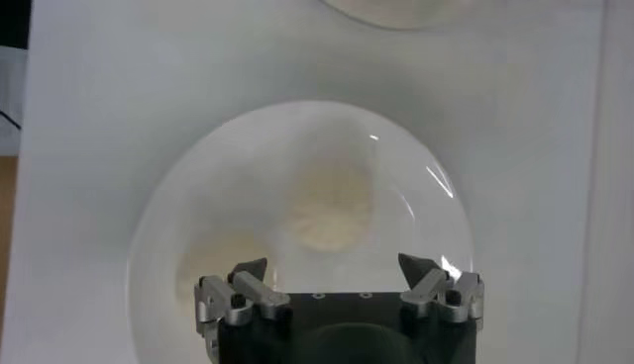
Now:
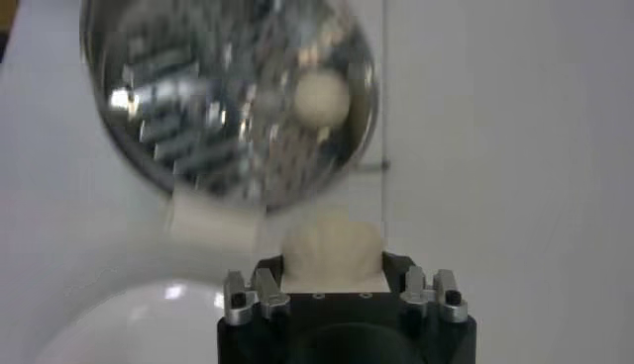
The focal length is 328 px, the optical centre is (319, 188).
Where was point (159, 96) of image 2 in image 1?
out of view
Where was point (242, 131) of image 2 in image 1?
out of view
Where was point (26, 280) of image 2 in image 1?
[134, 90]
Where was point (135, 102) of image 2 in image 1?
out of view
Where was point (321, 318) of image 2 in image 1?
on the gripper
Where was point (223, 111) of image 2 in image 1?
out of view
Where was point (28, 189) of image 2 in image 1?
out of view
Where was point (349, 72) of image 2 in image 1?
out of view
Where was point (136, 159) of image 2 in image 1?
out of view
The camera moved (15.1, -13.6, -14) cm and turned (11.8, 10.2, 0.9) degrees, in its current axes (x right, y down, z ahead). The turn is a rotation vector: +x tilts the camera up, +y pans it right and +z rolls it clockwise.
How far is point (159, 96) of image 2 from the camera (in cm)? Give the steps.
Match in image 1: out of view, so can't triangulate
Depth by eye ≈ 34.8 cm
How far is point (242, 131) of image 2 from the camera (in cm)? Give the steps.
Match in image 1: out of view, so can't triangulate
Depth by eye ≈ 38.2 cm
